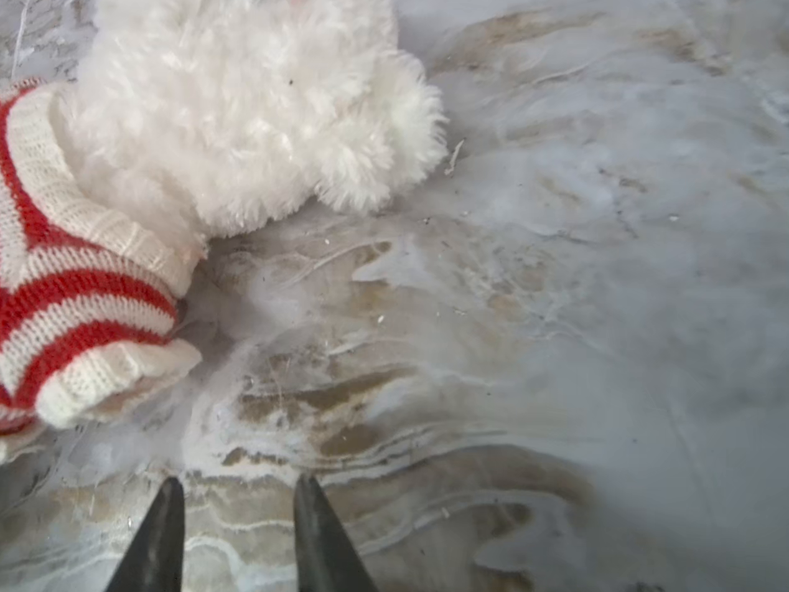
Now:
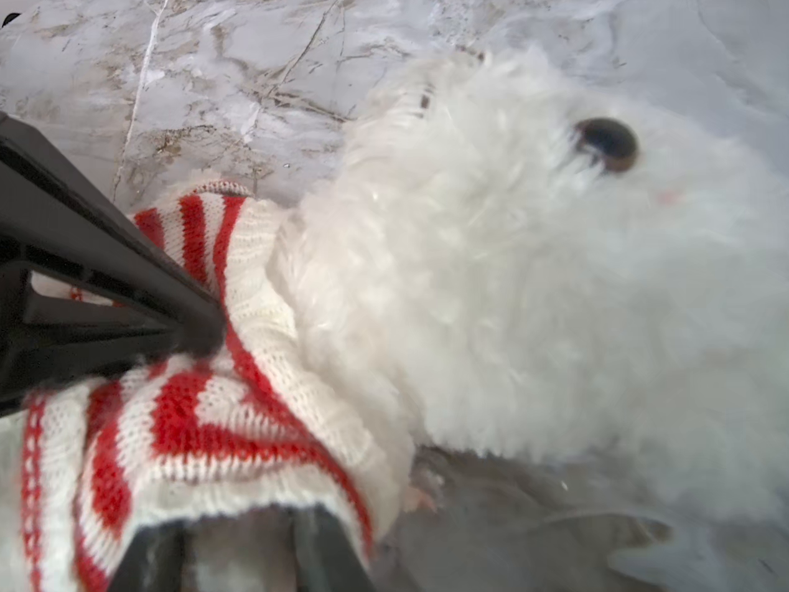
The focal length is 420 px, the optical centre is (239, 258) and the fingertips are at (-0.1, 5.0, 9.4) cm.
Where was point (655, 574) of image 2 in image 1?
[380, 274]
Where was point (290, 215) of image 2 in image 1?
[70, 79]
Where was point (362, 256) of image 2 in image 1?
[117, 90]
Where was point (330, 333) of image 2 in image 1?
[104, 156]
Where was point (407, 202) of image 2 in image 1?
[133, 37]
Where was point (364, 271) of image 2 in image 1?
[121, 102]
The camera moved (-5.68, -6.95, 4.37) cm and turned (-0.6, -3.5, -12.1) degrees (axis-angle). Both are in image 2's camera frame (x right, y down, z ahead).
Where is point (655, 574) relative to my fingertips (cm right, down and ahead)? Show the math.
In image 1: (380, 274)
Lens distortion: small
With the camera's turn undone = (380, 274) rotated by (0.6, 3.5, 12.1) degrees = (403, 303)
Parallax in y = 303 - 574 = -271 px
Pixels from centre = 303 - 258 = 45 px
Depth = (focal length × move down - pixels from centre × move ahead) / parallax = (420 × (-6.95) - 45 × 4.37) / (-271) = (-2919 - 196.65) / (-271) = -3115.65 / (-271) = 11.5 cm
Right of the camera ≈ 11.4 cm
Down from the camera ≈ 8.1 cm
From the fingertips = (right, down, depth) - fingertips = (11.4, 8.1, 11.5) - (-0.1, 5.0, 9.4) = (11.5, 3.1, 2.1) cm
Between the fingers? no
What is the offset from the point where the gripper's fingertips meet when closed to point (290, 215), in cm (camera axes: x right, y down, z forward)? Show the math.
In image 1: (70, 79)
Lens distortion: small, but non-square pixels can throw off triangulation
Depth by eye ≈ 13.6 cm
Right of the camera = (x - centre x) × depth / focal length = (290 - 239) × 13.6 / 420 = 1.7 cm
Down from the camera = (y - centre y) × depth / focal length = (215 - 258) × 13.6 / 420 = -1.4 cm
From the fingertips = (right, down, depth) - fingertips = (1.7, -1.4, 13.6) - (-0.1, 5.0, 9.4) = (1.8, -6.4, 4.2) cm
Between the fingers? no
